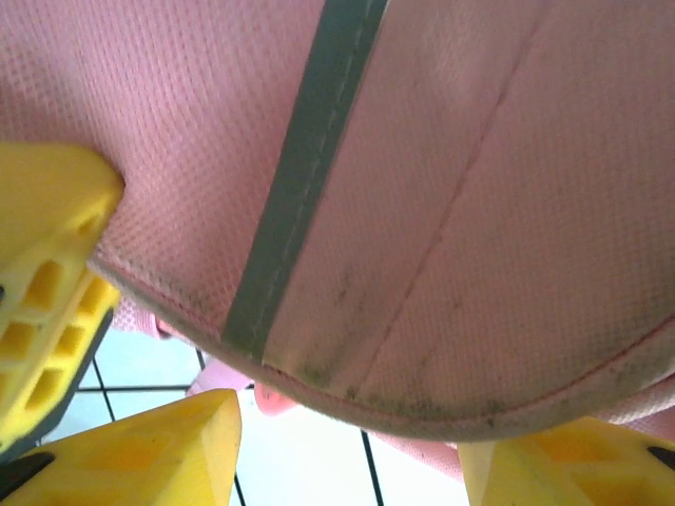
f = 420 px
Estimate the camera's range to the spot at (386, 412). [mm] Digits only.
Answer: 77
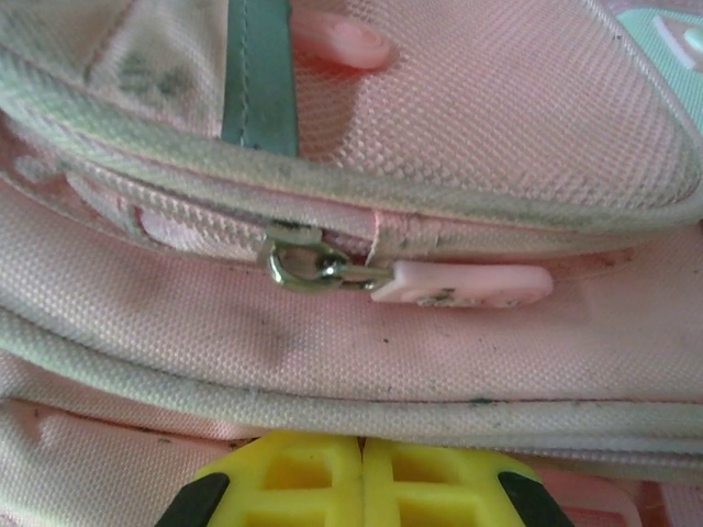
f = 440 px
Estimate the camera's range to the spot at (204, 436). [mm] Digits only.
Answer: 80
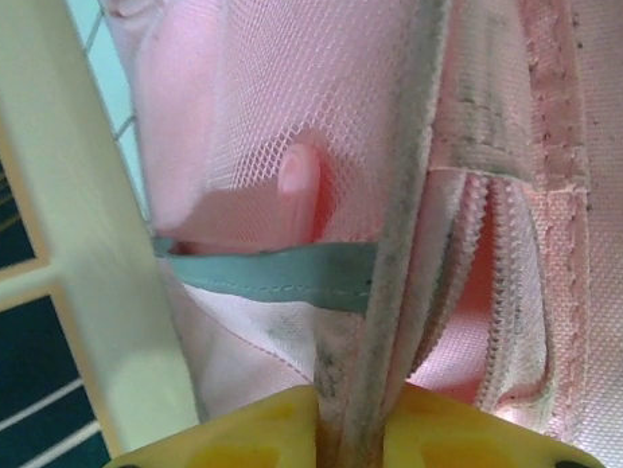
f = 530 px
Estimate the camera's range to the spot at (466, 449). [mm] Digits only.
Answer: 70
